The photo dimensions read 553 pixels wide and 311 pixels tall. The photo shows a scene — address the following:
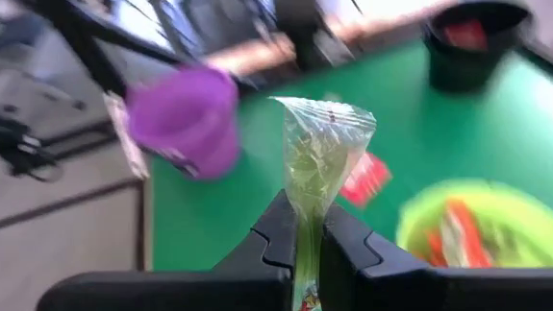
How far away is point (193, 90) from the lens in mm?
523

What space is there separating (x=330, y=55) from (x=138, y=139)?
417mm

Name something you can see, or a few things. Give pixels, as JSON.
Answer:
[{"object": "clear twist-wrapped candy", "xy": [316, 157]}]

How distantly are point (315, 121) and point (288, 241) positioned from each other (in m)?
0.035

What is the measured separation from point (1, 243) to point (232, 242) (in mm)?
1877

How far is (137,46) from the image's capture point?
0.507 m

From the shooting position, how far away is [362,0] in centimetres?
80.0

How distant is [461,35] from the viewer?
1.770ft

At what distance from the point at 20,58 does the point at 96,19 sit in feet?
7.406

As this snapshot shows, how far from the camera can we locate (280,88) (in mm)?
641

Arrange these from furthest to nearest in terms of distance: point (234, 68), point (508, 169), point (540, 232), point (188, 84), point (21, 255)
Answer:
1. point (21, 255)
2. point (234, 68)
3. point (188, 84)
4. point (508, 169)
5. point (540, 232)

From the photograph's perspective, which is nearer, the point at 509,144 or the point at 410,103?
the point at 509,144

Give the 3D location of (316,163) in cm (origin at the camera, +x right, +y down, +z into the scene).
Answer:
(1.1, 0.2, 8.7)

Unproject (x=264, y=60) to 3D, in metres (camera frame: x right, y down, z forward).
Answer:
(-0.026, -0.217, 0.717)

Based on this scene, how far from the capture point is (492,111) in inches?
19.70

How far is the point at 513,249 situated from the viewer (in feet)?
1.042

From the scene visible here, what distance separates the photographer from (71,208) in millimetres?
1708

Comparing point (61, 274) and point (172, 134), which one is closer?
point (172, 134)
